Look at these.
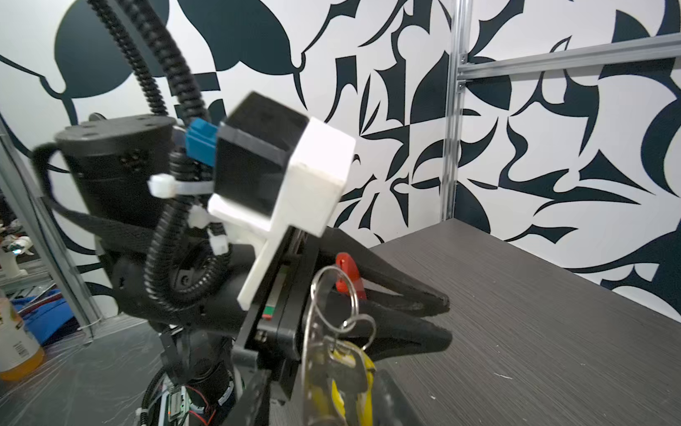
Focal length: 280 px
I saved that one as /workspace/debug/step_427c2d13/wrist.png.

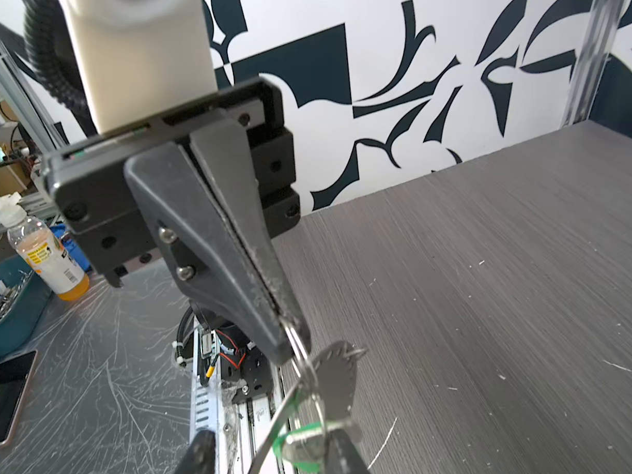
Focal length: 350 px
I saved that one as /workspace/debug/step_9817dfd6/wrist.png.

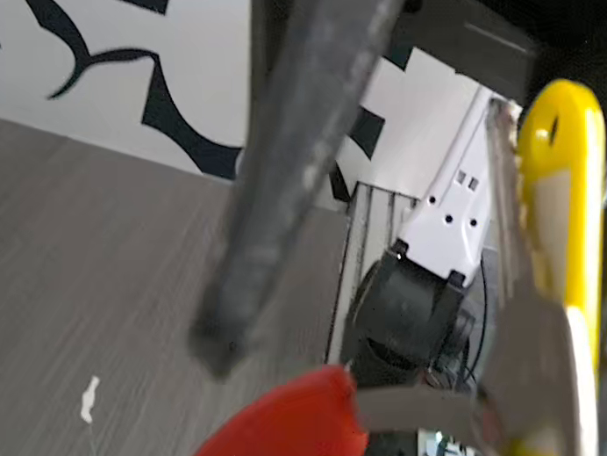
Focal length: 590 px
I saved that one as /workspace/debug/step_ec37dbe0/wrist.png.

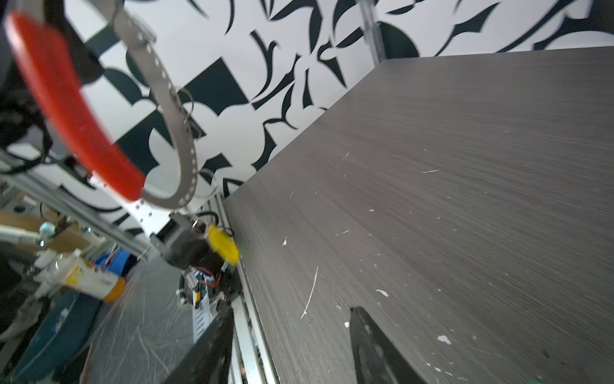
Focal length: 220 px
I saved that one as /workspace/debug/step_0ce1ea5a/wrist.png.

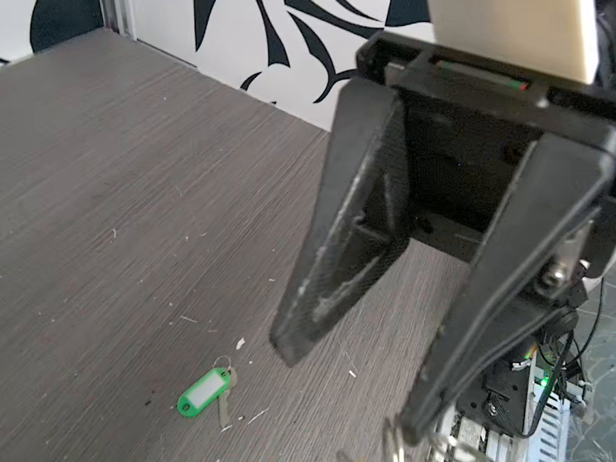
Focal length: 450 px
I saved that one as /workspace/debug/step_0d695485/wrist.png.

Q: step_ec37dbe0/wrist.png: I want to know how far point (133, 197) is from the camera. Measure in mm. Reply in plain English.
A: About 693 mm.
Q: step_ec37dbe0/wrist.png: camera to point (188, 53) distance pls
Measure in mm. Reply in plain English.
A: Close to 750 mm.
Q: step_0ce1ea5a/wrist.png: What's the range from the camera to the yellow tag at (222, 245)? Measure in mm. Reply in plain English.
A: I'd say 440 mm.
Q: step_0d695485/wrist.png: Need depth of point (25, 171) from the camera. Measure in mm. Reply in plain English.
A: 592 mm.
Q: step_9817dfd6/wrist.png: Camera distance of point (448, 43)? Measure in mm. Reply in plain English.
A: Roughly 690 mm.
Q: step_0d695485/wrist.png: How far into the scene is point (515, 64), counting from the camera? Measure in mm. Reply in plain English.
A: About 126 mm.
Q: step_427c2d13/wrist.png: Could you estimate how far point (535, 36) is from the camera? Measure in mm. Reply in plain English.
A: Approximately 648 mm.
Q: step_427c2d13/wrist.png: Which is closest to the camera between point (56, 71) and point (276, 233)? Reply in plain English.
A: Point (276, 233), by the look of it.
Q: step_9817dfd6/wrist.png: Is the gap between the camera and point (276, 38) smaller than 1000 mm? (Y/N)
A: Y
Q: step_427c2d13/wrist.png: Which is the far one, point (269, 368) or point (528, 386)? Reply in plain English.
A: Point (528, 386) is the more distant one.
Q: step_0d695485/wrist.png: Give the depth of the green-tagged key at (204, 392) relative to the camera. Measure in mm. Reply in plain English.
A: Roughly 419 mm.
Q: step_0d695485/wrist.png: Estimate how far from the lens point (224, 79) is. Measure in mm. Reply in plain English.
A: The depth is 873 mm.
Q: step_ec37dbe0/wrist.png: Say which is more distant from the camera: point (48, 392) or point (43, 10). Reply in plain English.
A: Point (43, 10) lies farther out.
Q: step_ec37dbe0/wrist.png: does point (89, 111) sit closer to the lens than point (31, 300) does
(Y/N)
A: N
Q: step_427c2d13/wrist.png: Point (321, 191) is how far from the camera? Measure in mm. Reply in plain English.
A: Looks like 93 mm.
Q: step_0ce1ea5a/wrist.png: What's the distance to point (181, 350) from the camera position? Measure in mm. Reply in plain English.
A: Point (181, 350) sits about 389 mm away.
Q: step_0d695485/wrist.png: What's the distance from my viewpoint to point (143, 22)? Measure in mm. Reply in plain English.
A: 887 mm from the camera.
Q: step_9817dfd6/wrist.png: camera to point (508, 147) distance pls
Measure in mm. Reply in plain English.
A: About 772 mm.
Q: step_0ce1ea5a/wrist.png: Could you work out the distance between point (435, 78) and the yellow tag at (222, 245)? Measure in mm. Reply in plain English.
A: Roughly 628 mm in a straight line.
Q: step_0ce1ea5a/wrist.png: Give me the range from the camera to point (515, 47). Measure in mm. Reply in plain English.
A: Roughly 473 mm from the viewpoint.
